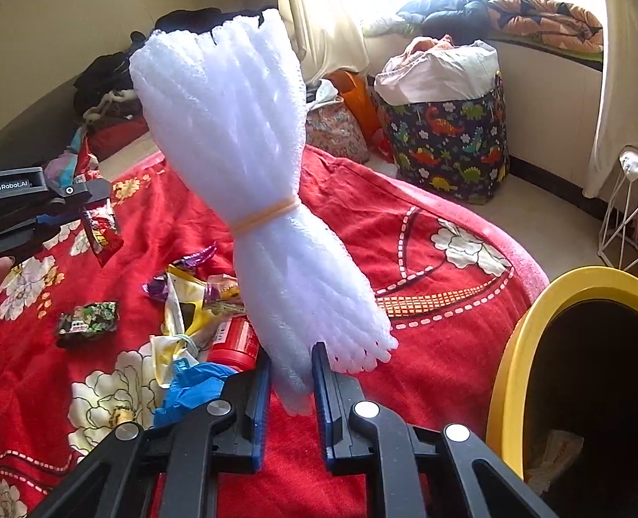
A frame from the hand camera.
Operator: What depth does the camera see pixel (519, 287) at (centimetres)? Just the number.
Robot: 21.9
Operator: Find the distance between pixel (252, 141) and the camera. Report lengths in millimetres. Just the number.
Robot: 80
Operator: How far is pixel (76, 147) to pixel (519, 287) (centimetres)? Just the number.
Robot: 167.2
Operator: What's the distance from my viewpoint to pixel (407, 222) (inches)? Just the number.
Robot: 10.6
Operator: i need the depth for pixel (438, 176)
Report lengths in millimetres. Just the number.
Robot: 1080
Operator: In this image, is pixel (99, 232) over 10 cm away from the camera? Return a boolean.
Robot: true
